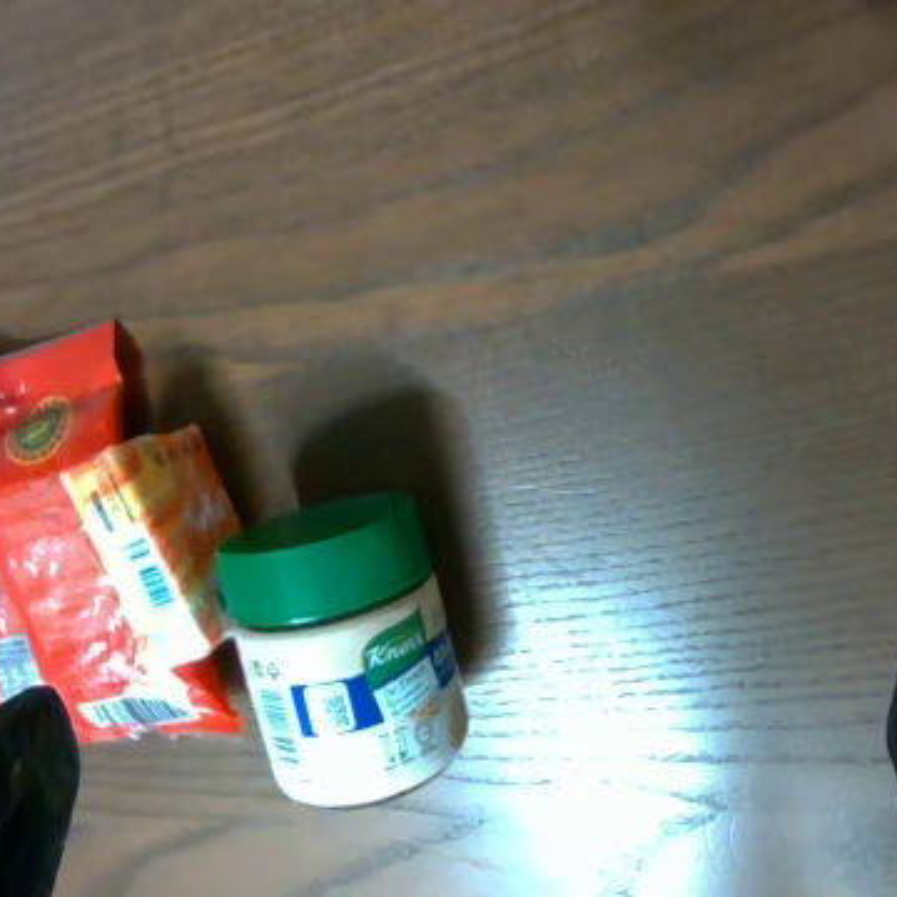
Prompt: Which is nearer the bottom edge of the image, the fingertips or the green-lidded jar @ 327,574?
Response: the fingertips

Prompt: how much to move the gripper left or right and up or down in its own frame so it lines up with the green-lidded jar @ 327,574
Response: 3.9 cm left, then 5.9 cm down

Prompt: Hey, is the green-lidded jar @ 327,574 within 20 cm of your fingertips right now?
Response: yes

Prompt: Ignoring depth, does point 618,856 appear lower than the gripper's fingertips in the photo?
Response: yes

